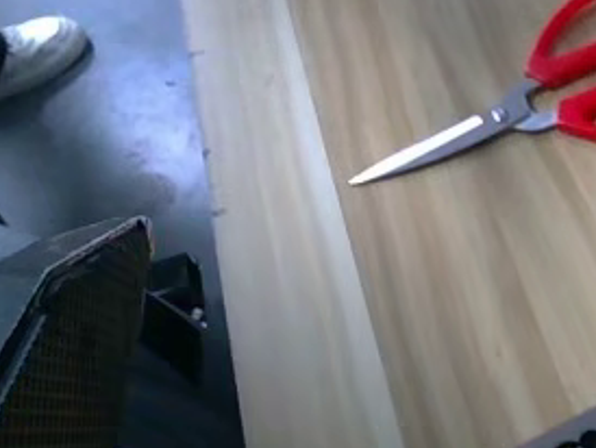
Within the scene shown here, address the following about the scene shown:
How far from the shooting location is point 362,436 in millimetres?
297

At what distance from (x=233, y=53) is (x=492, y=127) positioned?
5.47 inches

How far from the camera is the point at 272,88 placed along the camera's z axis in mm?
397

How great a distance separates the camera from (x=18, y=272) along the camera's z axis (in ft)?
0.27

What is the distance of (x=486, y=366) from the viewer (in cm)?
29.7

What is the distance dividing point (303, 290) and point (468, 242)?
0.07 meters

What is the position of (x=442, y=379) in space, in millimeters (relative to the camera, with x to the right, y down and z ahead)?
(51, 54, 299)

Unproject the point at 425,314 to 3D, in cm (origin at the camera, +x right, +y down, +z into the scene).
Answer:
(4.7, 3.3, 31.4)

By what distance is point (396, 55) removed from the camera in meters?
0.38

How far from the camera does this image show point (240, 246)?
1.168ft

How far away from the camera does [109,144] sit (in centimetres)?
136.0

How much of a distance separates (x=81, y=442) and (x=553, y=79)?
0.30 metres

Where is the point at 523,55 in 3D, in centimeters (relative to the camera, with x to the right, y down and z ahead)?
(9.8, -7.4, 36.4)

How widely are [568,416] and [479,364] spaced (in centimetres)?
3.5

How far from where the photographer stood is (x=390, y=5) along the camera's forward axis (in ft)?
1.32

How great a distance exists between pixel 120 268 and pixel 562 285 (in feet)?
0.78

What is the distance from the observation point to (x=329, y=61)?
39.5 centimetres

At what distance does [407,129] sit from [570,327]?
0.369ft
